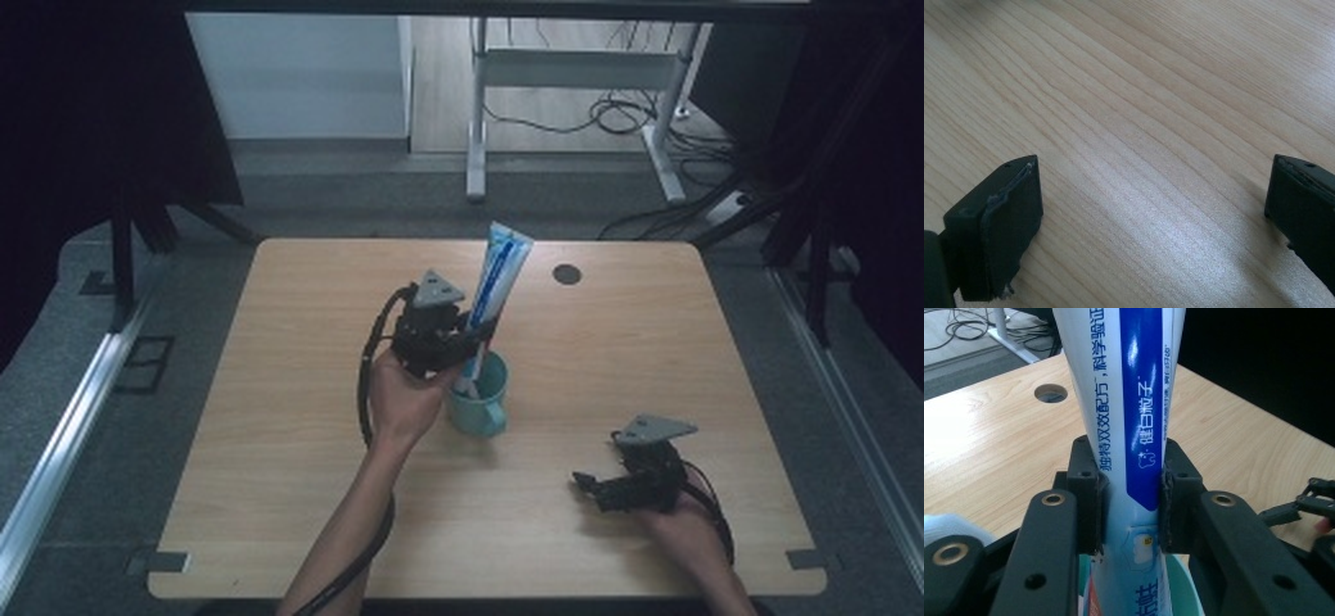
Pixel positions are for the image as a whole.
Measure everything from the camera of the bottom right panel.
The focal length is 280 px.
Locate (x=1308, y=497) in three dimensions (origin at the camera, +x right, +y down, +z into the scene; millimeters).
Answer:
(174, 35, 287)

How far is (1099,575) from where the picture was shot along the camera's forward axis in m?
0.09

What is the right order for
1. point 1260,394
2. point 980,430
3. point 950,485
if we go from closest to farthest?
point 950,485
point 980,430
point 1260,394

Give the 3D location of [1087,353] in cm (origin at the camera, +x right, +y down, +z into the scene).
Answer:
(-1.1, -2.8, 7.2)

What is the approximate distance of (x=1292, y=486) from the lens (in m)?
0.37

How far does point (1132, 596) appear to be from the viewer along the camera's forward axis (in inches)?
3.49

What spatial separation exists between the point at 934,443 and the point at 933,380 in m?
1.31

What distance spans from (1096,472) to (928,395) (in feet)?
4.98

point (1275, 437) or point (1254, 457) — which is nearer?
point (1254, 457)

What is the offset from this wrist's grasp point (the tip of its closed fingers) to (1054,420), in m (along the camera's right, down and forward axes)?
(-0.101, -0.058, 0.256)

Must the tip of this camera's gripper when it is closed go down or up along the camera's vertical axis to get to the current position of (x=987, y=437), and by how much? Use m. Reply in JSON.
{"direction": "up", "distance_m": 0.033}

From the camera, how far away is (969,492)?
27.4cm

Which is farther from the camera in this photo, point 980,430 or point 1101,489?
point 980,430

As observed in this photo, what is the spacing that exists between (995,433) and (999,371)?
1.32 metres

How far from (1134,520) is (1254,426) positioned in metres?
0.41

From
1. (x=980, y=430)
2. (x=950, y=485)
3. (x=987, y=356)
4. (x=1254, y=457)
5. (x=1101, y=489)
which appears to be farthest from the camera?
(x=987, y=356)

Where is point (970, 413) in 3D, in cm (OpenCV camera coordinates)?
(-20.8, -6.3, 34.8)

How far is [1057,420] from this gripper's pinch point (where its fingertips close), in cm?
28.1

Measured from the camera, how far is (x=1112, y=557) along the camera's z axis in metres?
0.09

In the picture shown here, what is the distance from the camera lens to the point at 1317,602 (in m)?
0.05

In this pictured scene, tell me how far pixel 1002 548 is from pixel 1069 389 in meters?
0.38

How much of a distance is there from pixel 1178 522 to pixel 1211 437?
1.110 feet

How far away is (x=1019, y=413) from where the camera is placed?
365 millimetres

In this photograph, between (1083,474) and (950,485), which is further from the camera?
(950,485)

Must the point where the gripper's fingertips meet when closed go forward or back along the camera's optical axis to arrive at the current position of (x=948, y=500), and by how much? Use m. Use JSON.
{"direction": "forward", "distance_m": 0.151}

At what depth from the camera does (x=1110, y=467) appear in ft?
0.27

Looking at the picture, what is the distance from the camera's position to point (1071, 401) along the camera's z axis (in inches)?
15.80
